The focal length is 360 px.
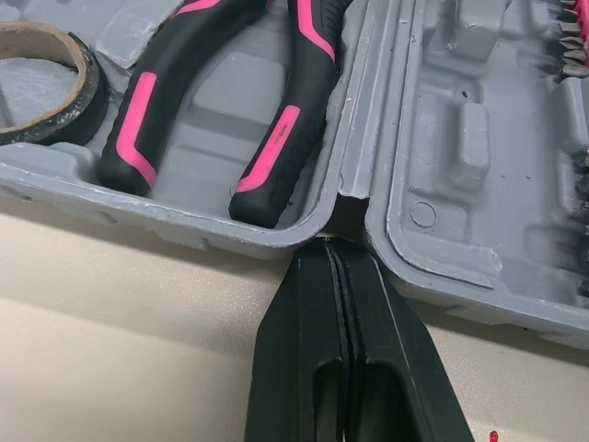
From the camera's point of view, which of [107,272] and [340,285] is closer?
[340,285]

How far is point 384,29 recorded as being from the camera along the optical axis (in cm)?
10.9

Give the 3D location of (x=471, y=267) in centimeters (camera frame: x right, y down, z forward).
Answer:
(4.0, 1.0, 8.1)

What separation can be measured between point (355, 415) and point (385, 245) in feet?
0.111

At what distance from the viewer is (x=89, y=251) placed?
0.308ft

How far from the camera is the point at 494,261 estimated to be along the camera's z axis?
0.082 meters

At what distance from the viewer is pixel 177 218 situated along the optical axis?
3.14 inches

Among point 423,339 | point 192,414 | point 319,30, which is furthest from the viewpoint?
point 319,30

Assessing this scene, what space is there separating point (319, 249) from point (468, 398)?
0.056m

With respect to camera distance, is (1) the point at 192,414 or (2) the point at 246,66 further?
(2) the point at 246,66

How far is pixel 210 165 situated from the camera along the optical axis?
0.101m

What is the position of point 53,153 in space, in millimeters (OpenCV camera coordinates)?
(-56, -16, 84)

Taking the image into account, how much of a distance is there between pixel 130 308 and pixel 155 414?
0.085ft

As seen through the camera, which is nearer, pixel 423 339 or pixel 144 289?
pixel 423 339

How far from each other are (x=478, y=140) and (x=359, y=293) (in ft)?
0.222

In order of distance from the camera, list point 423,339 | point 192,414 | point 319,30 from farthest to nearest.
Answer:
point 319,30, point 192,414, point 423,339

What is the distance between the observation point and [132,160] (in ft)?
0.287

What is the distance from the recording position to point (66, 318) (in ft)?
0.290

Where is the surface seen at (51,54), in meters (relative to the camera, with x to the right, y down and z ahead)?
(-0.072, -0.050, 0.107)

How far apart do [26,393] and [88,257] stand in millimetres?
33

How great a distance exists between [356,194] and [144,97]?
58 millimetres

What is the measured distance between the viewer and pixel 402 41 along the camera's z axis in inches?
4.20

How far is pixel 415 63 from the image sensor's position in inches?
4.06
